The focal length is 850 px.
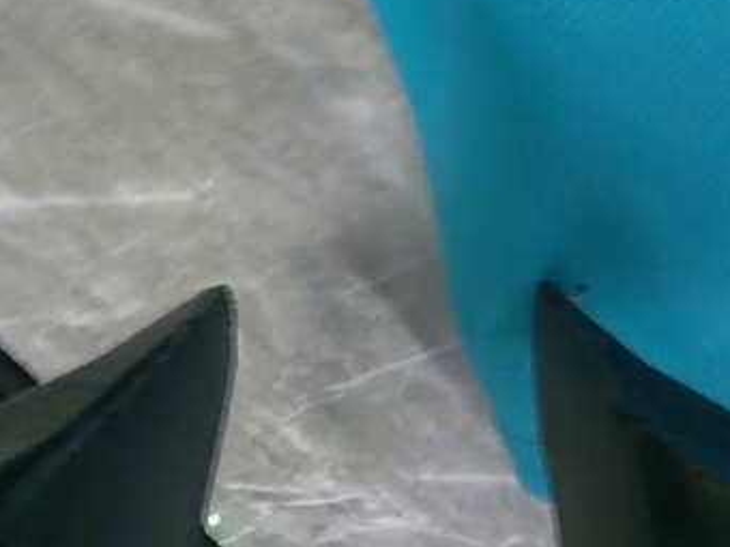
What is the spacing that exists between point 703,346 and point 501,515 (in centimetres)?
8.4

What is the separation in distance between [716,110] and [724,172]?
0.012 metres

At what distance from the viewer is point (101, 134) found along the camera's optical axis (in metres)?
0.174

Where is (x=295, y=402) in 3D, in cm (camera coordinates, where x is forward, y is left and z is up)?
(21.5, 1.7, -3.2)

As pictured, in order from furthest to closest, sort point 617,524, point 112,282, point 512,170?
point 112,282 > point 512,170 > point 617,524

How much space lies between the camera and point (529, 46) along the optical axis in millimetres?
134

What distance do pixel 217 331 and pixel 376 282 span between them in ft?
0.164

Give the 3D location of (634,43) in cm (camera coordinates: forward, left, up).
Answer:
(12.9, -4.3, 3.6)

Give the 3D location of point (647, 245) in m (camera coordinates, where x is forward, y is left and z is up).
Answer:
(0.152, -0.052, 0.005)

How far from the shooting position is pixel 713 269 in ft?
0.494

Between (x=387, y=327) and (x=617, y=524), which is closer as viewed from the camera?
(x=617, y=524)

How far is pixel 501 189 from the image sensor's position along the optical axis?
15.4 centimetres

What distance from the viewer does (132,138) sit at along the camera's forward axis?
17.3 cm

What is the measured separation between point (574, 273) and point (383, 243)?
0.039 m

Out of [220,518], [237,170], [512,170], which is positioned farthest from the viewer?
[220,518]

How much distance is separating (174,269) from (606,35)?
110 millimetres

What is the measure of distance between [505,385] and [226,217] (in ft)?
0.233

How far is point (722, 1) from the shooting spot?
4.78 inches

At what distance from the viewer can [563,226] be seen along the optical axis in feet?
0.506

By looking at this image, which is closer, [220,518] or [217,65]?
[217,65]

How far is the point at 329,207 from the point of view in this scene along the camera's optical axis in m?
0.171

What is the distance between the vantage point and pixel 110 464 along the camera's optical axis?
93 mm

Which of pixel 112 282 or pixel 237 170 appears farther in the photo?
pixel 112 282
